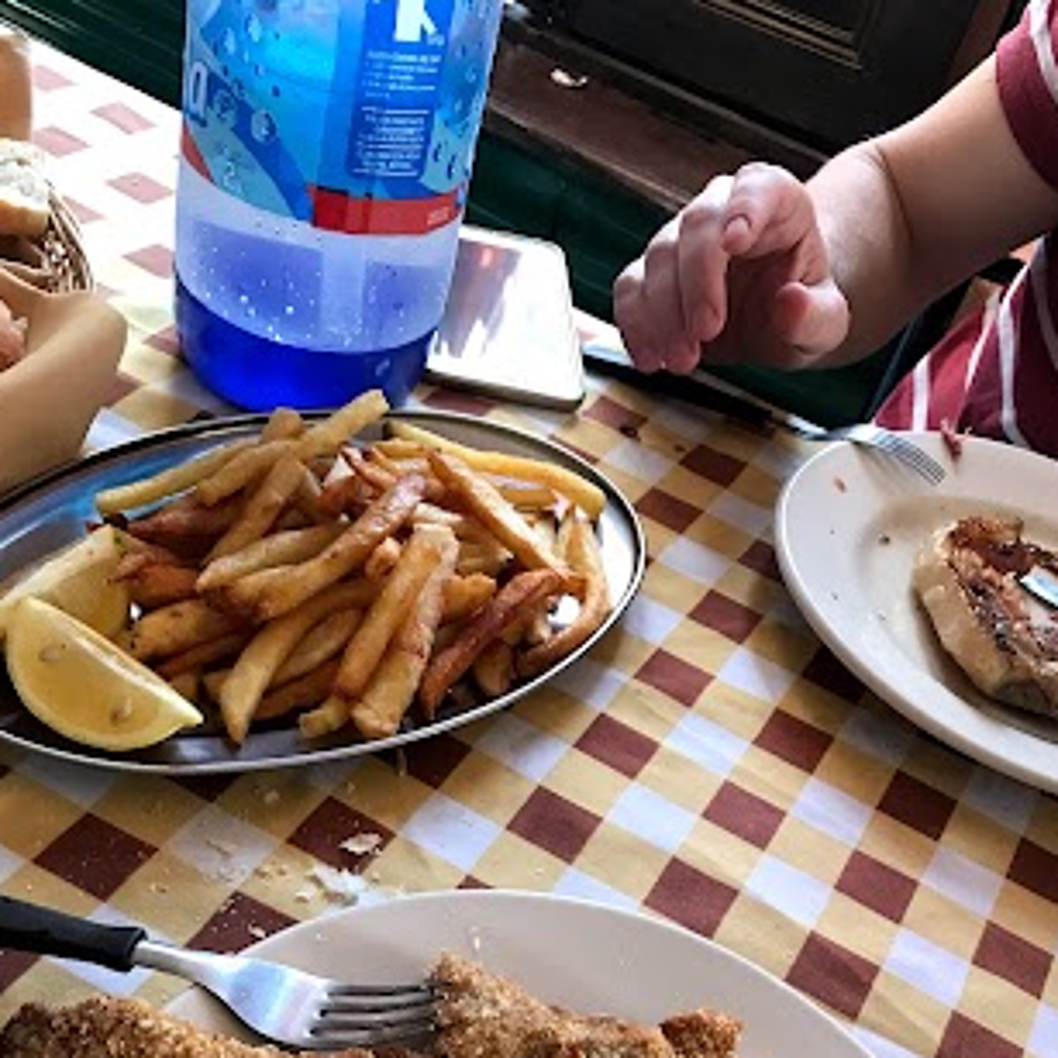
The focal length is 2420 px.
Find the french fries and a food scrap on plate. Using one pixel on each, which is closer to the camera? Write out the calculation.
French fries: at (353, 573), depth ≈ 83.0 cm
Food scrap on plate: at (1045, 635), depth ≈ 91.5 cm
Depths: 83.0 < 91.5
Closer to the camera: french fries
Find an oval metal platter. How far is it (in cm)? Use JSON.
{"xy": [74, 515], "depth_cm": 85.2}
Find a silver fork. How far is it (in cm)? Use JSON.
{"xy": [759, 408], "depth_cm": 103.7}
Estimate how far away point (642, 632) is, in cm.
91.5
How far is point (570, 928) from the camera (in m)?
0.75
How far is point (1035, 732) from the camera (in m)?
0.90
